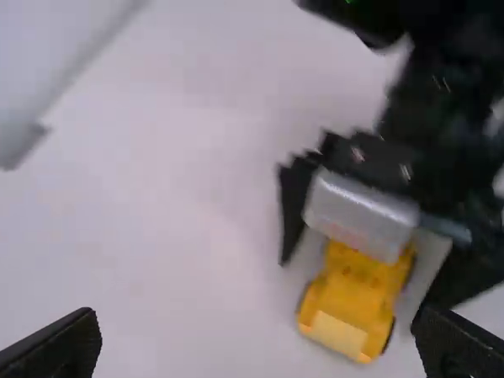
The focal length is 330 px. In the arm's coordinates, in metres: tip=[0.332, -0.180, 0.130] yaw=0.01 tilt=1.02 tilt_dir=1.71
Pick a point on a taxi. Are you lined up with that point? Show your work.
Taxi: at (352, 298)
Where the gripper would land if lowered straight down: (308, 371)
Gap right in the picture ≈ 0.035 m
Gap up in the picture ≈ 0.040 m
Picture right, in the arm's axes = (cos(yaw), sin(yaw)) = (cos(0.01), sin(0.01)) = (1.000, 0.010)
Picture up, in the arm's axes = (-sin(yaw), cos(yaw)) = (-0.010, 1.000)
Move = gap right · picture right + gap up · picture up = 0.035 · (1.000, 0.010) + 0.040 · (-0.010, 1.000) = (0.035, 0.040) m
Goal = tip + move = (0.332, -0.180) + (0.035, 0.040) = (0.367, -0.140) m
Distance to move = √(0.035² + 0.040²) = 0.053 m
Lined up (within 0.02 m)? 0.053 ≥ 0.02, so no
